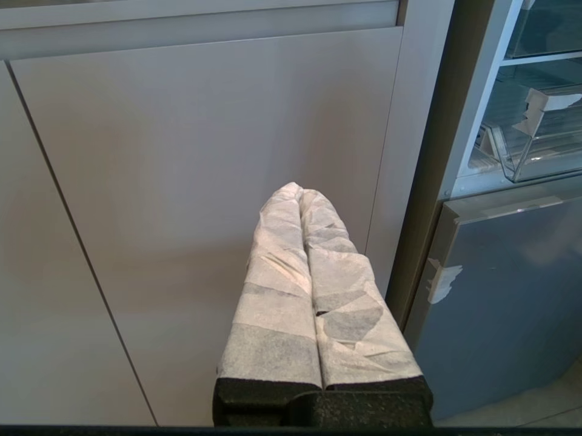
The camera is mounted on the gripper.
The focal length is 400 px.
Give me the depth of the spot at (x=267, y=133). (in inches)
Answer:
~20.7 in.
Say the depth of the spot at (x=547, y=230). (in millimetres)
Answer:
~731 mm.
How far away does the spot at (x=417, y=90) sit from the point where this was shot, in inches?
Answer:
~22.2 in.
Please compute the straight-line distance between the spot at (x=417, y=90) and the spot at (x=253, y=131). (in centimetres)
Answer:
~23.6 cm.
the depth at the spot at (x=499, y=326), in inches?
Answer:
~35.7 in.
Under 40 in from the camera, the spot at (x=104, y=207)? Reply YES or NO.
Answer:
YES.
